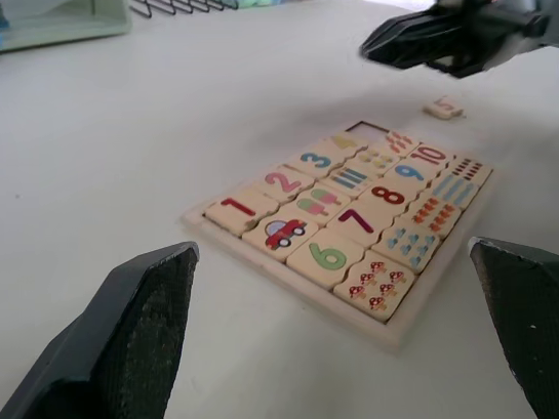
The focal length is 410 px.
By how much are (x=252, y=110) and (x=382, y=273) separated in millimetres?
202

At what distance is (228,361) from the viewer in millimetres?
155

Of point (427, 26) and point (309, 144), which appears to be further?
point (309, 144)

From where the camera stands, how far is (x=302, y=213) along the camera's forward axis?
0.226 metres

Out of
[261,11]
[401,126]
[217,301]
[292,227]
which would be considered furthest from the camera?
[261,11]

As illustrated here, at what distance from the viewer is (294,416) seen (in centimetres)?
14.0

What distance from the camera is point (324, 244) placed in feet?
0.679

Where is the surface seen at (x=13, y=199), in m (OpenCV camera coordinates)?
(-0.142, -0.005, 0.220)

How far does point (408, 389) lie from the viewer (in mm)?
150

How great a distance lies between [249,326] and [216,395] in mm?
32

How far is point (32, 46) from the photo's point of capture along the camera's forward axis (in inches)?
16.37

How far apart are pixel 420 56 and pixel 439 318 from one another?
0.167m

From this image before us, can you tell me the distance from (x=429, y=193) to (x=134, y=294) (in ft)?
0.730

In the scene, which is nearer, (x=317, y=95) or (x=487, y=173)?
(x=487, y=173)

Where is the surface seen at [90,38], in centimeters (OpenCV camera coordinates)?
(-20.9, -19.0, 45.4)

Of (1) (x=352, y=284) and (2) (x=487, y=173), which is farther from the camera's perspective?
(2) (x=487, y=173)

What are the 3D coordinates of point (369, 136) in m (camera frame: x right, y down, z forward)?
(0.073, -0.059, 0.324)

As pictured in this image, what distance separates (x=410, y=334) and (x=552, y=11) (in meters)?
0.246

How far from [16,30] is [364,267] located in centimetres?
43.6

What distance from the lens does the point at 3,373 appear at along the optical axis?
0.144 m

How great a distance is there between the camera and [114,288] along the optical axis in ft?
0.234

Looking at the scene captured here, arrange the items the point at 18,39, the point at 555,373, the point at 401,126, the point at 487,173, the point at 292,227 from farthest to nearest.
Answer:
the point at 18,39, the point at 401,126, the point at 487,173, the point at 292,227, the point at 555,373

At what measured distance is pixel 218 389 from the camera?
0.477 ft
